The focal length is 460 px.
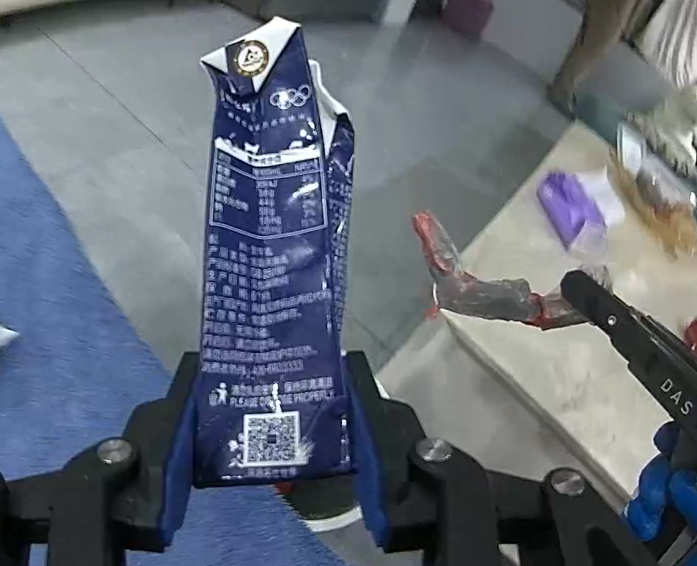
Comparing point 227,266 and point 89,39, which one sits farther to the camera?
point 89,39

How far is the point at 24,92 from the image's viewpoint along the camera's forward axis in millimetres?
1026

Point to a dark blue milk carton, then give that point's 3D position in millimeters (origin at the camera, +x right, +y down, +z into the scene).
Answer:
[274, 264], at (-19, -5, 115)

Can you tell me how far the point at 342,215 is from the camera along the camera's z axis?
0.413 ft

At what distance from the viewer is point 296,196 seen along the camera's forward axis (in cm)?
12.1

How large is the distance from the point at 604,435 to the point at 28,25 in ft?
6.877

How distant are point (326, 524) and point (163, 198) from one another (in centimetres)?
81.7

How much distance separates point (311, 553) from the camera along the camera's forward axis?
0.246m

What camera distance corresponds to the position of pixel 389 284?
1101mm

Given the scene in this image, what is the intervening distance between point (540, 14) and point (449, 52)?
1.231 m

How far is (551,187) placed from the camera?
0.742 meters

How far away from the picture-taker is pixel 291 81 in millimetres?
132

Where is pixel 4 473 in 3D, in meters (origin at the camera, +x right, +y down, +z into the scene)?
(-0.192, 0.118, 0.195)

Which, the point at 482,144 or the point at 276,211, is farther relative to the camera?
the point at 482,144

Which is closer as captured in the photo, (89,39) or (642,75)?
(89,39)

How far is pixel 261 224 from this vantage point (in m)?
0.118

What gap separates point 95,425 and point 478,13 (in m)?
3.986

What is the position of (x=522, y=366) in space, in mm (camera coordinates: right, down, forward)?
(200, 96, 493)
